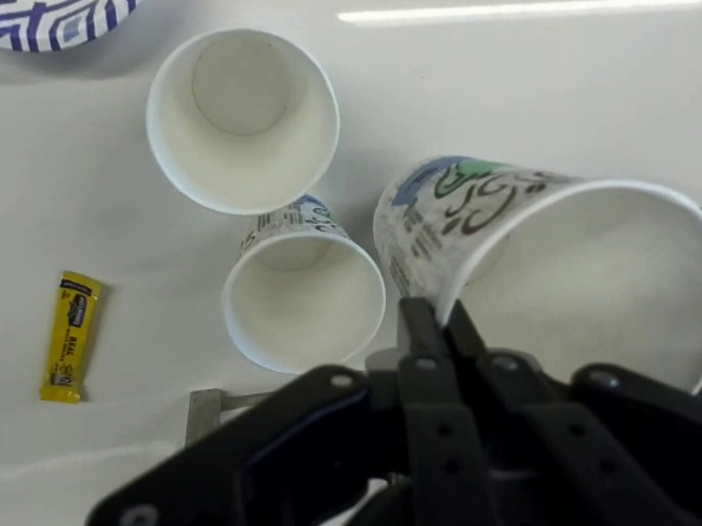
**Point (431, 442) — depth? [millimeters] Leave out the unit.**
96

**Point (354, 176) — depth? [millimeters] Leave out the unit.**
416

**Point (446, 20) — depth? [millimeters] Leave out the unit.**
382

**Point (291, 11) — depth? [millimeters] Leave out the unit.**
364

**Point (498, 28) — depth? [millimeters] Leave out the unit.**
390

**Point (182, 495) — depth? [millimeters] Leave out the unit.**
89

